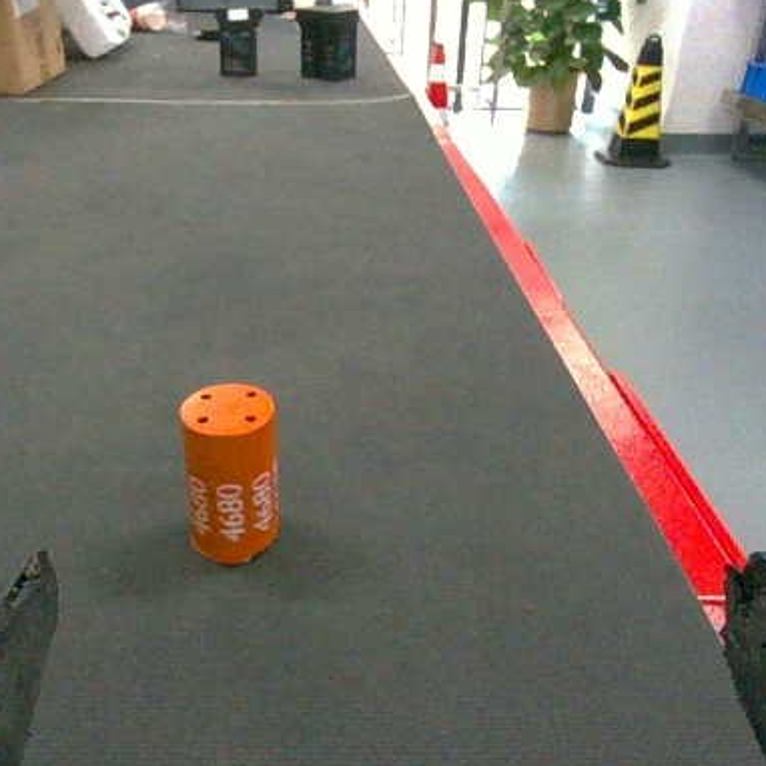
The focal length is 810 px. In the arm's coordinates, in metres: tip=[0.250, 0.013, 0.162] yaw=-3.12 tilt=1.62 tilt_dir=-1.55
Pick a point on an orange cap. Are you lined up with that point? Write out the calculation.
Orange cap: at (231, 474)
Where the gripper would land, going straight down: below the image
Error right in the image ≈ -0.051 m
Error up in the image ≈ 0.230 m
Image right, in the arm's axes = (cos(yaw), sin(yaw)) = (cos(-3.12), sin(-3.12)) = (-1.000, -0.022)
Image up, in the arm's axes = (-sin(yaw), cos(yaw)) = (0.022, -1.000)
Move = error right * image right + error up * image up = -0.051 * (-1.000, -0.022) + 0.230 * (0.022, -1.000) = (0.056, -0.229) m
New position = tip + move = (0.250, 0.013) + (0.056, -0.229) = (0.306, -0.216) m
Length of the move = sqrt(0.056^2 + (-0.229)^2) = 0.236 m
Lined up (within 0.02 m)? 0.236 >= 0.02, so no
